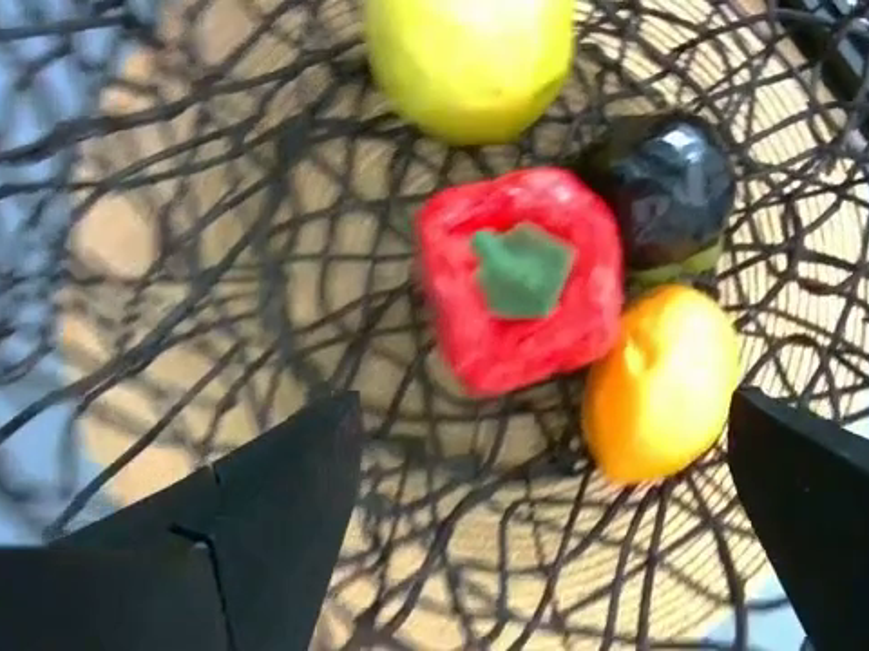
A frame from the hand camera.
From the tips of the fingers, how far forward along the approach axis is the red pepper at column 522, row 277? 0.063 meters.
